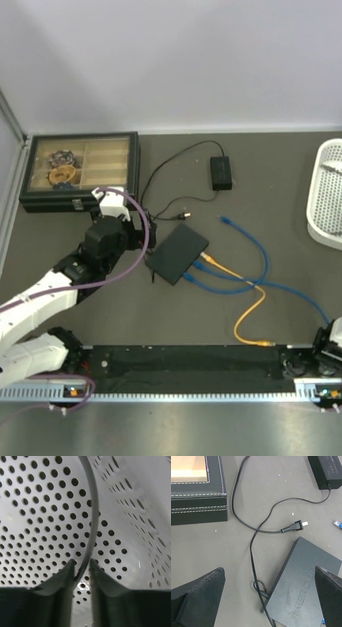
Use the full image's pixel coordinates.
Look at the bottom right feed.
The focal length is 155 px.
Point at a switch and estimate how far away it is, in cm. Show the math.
Location: (305, 586)
Endpoints: (287, 626), (325, 551)
Apparent size = sqrt((325 - 287)^2 + (626 - 551)^2) = 84 px
True size ≈ 15.6 cm
Distance = focal length * true size / apparent size = 155 * 15.6 / 84 = 28.8 cm
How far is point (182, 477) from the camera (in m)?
0.24
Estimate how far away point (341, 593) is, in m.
0.09
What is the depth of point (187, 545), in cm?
27.6
